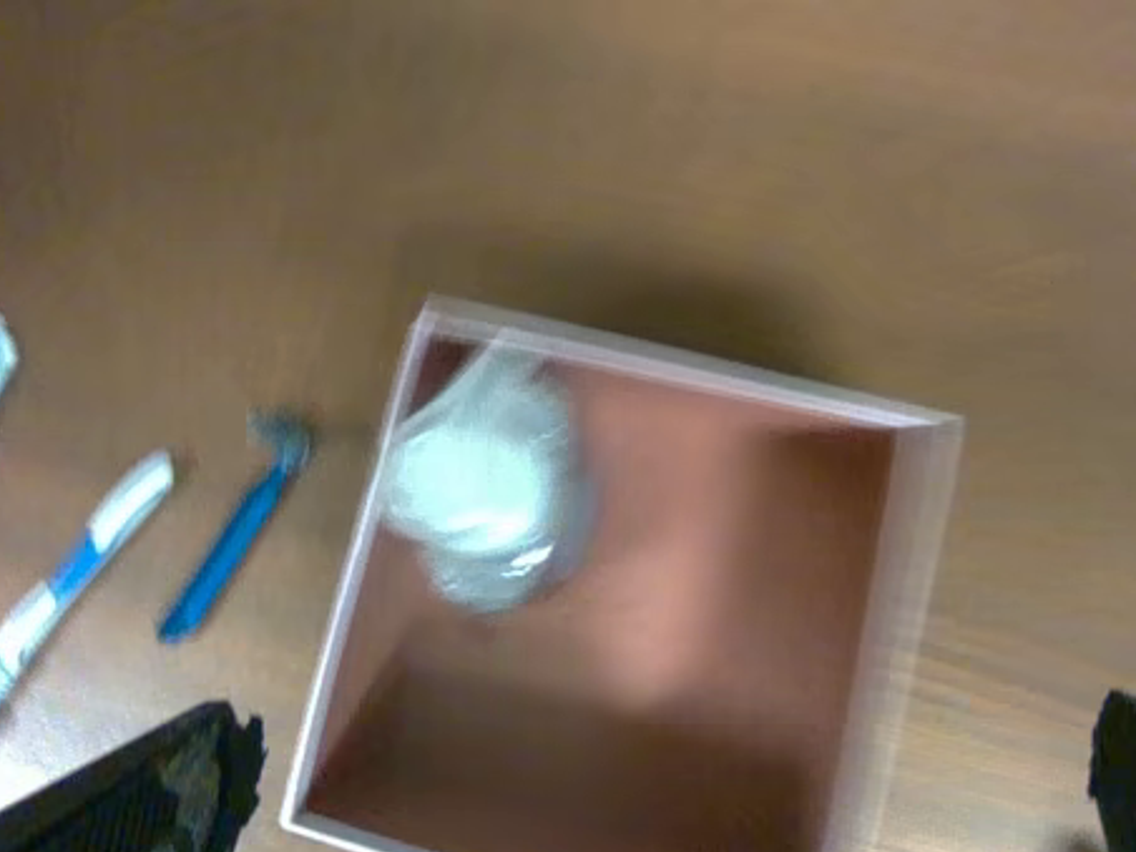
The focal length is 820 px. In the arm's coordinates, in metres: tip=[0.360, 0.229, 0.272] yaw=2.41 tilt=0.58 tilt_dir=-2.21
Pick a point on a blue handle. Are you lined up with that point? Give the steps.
Blue handle: pixel (187, 611)
Going straight down, the gripper lands at: (678, 615)
Offset right in the picture ≈ -0.231 m
Offset up in the picture ≈ -0.002 m
Picture right, in the arm's axes = (cos(yaw), sin(yaw)) = (cos(2.41), sin(2.41)) = (-0.744, 0.668)
Picture up, in the arm's axes = (-sin(yaw), cos(yaw)) = (-0.668, -0.744)
Move = offset right · picture right + offset up · picture up = -0.231 · (-0.744, 0.668) + (-0.002) · (-0.668, -0.744) = (0.173, -0.153) m
Target = tip + move = (0.360, 0.229) + (0.173, -0.153) = (0.533, 0.076) m
Distance to move = √(0.173² + (-0.153)²) = 0.231 m
Lined up (within 0.02 m)? 0.231 ≥ 0.02, so no
